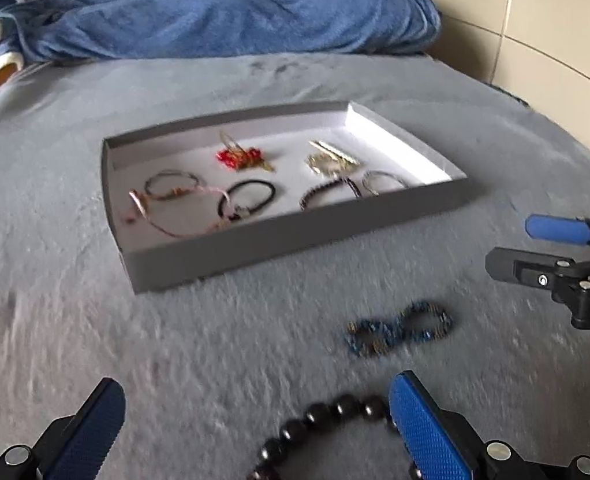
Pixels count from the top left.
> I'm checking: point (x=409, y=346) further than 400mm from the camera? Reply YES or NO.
NO
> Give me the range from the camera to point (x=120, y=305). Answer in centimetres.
19.9cm, roughly.
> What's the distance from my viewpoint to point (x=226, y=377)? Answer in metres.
0.171m from the camera.
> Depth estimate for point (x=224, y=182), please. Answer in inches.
Point (x=224, y=182) sits about 12.3in away.
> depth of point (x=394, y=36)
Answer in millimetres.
Approximately 944mm.
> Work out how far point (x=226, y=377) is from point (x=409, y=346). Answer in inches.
My estimate is 4.2in.
